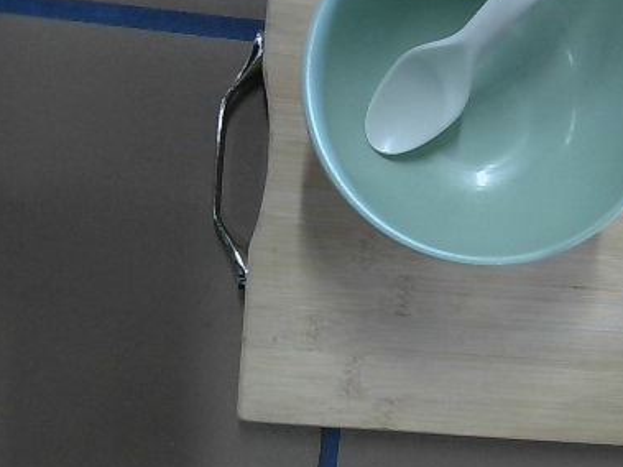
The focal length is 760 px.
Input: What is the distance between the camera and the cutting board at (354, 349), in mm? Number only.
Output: 347
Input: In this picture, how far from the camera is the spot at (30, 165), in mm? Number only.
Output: 359
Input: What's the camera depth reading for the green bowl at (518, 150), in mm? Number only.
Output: 325
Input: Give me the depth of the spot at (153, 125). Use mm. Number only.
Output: 358
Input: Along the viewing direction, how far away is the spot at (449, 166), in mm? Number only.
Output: 328
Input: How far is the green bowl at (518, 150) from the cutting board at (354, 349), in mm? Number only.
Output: 116
